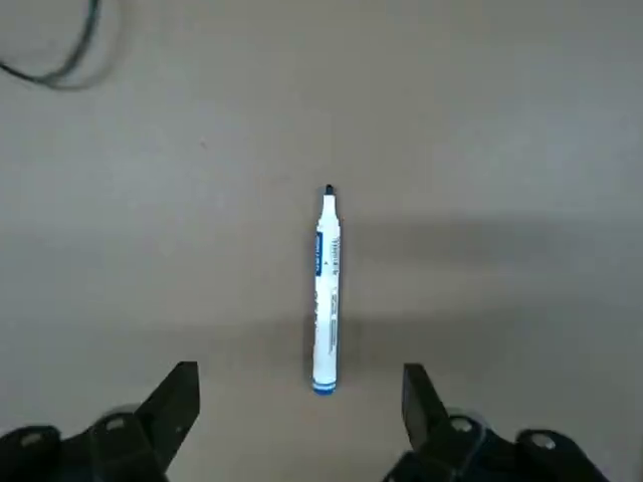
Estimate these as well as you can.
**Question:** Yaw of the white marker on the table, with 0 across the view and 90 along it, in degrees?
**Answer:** 88°

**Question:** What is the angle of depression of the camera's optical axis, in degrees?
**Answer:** 85°

